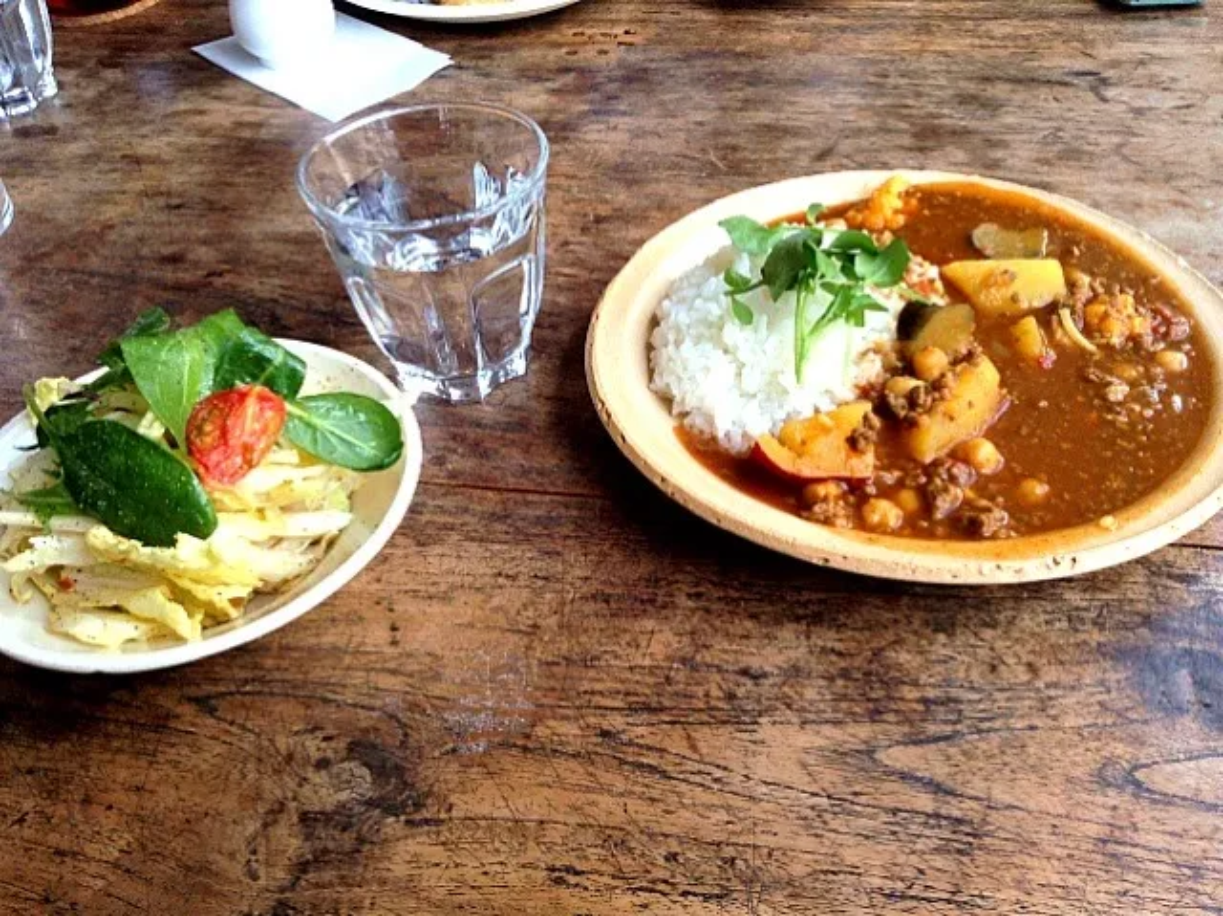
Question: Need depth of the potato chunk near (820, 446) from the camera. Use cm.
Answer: 57.6

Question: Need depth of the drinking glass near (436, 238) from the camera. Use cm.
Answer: 58.7

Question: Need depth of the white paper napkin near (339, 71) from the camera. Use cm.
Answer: 85.5

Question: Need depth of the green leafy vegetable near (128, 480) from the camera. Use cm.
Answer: 51.0

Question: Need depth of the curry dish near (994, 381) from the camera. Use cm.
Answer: 59.7

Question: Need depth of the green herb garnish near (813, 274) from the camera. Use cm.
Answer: 58.4

